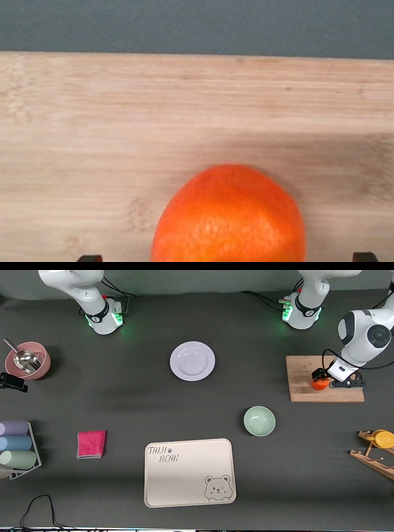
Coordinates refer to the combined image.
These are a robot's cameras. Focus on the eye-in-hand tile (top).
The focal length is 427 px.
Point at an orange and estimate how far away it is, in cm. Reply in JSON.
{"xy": [228, 237], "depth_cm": 17.0}
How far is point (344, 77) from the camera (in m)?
0.207
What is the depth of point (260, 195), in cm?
18.4
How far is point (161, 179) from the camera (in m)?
0.219
